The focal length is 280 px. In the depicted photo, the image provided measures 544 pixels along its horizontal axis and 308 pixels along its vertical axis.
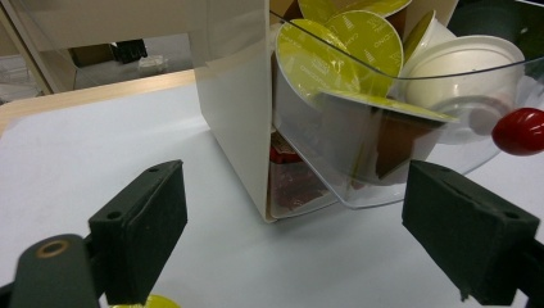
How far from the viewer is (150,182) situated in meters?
0.080

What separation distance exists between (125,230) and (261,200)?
0.140 metres

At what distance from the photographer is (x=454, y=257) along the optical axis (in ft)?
0.239

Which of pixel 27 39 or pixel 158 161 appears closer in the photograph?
pixel 158 161

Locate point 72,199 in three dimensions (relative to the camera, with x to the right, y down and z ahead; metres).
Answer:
(-0.175, 0.041, 0.243)

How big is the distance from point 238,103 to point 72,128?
0.250 metres

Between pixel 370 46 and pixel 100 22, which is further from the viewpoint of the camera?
pixel 100 22

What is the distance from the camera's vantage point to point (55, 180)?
0.260 m

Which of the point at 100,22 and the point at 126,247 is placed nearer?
the point at 126,247

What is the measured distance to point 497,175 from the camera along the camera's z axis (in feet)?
0.907

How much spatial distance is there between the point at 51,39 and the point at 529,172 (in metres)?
1.731

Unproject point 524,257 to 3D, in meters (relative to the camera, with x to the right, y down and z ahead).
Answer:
(0.056, 0.023, 0.061)

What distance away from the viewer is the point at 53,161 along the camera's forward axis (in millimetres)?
279

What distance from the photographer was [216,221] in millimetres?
230

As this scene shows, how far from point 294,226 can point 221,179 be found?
0.275 ft

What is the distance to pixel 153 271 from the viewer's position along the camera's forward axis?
0.075m

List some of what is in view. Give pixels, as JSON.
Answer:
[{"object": "clear drawer", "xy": [385, 173]}]

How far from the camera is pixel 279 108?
5.49 inches
